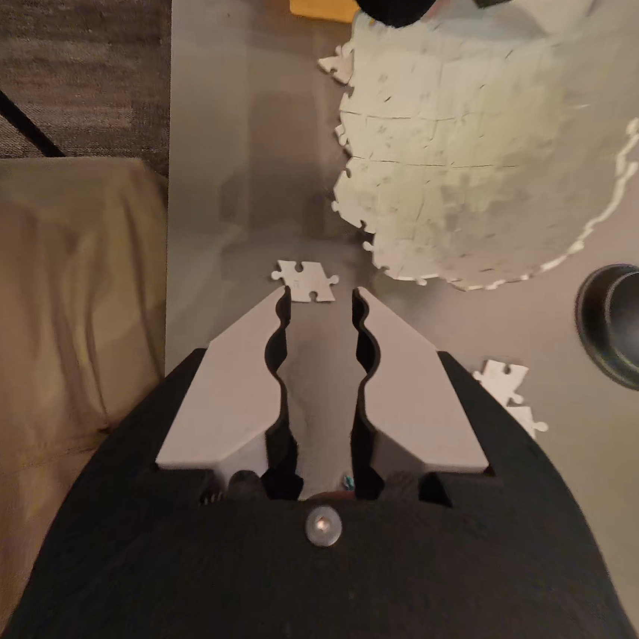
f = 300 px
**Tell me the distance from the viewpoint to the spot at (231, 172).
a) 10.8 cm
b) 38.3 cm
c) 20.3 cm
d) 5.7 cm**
c

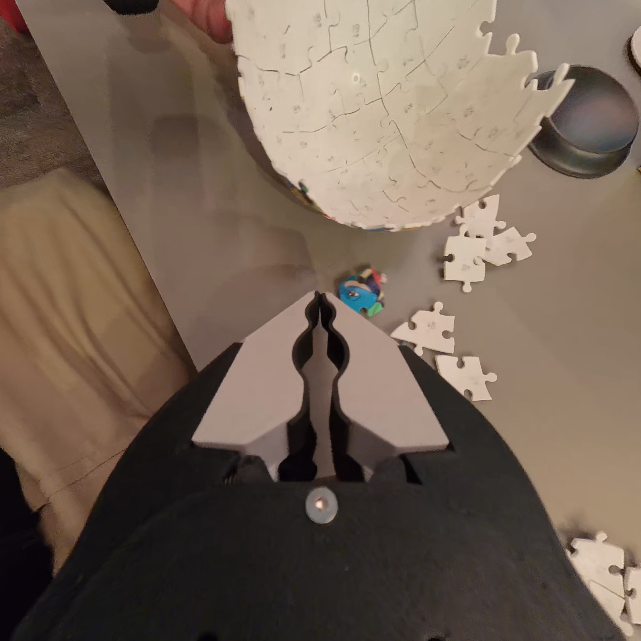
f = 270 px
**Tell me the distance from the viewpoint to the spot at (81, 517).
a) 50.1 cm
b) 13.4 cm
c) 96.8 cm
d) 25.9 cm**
b

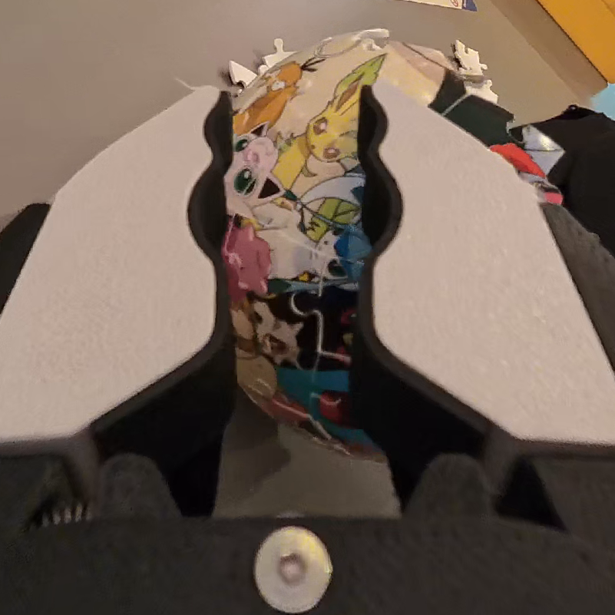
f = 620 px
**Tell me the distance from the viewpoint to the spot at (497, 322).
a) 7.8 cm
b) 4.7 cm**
a

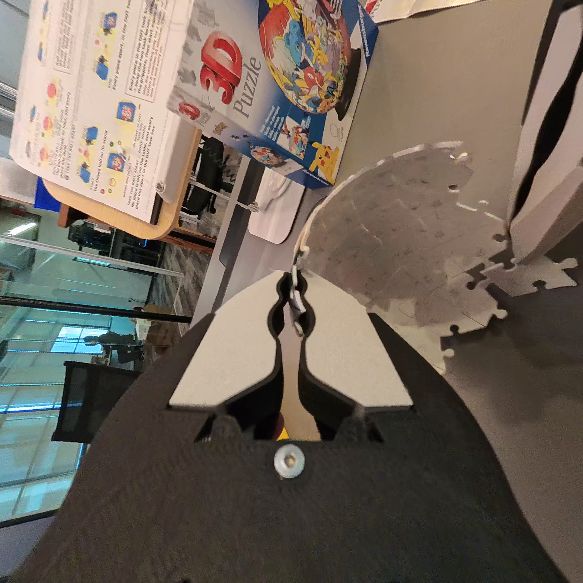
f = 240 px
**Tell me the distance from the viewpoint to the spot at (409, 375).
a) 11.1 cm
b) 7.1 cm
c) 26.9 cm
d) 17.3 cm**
b

